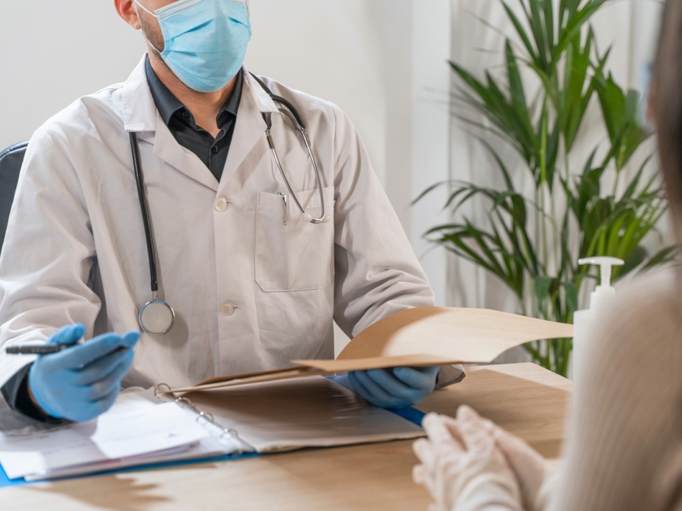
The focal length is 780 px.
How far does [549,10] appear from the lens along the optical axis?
2.42 m

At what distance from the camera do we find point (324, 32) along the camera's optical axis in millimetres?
2653

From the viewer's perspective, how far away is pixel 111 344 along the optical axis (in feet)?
3.10

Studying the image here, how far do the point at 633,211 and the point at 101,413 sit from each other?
1.83 m

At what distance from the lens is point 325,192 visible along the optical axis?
1546 mm

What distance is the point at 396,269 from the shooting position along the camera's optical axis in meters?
1.51

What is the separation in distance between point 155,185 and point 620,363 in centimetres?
104

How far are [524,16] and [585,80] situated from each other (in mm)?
328

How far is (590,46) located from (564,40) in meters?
0.16

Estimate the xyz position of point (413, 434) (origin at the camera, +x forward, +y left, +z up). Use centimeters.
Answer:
(105, -10, -24)

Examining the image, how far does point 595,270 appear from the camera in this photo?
2.55 meters

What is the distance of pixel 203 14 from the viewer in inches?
59.0

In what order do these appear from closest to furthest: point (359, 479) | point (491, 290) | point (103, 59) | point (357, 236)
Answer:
point (359, 479), point (357, 236), point (103, 59), point (491, 290)

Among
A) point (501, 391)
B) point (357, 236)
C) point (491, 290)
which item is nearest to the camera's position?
point (501, 391)

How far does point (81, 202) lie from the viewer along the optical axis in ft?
4.50

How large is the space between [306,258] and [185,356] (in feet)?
0.98

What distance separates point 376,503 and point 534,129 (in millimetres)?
1955

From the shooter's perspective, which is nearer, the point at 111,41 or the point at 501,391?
the point at 501,391

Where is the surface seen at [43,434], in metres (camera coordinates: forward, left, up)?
(1.03, 0.39, -0.24)

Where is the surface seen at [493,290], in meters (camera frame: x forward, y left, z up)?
(2.84, -0.55, -0.13)

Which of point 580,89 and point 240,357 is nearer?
point 240,357

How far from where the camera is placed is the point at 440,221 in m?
2.81
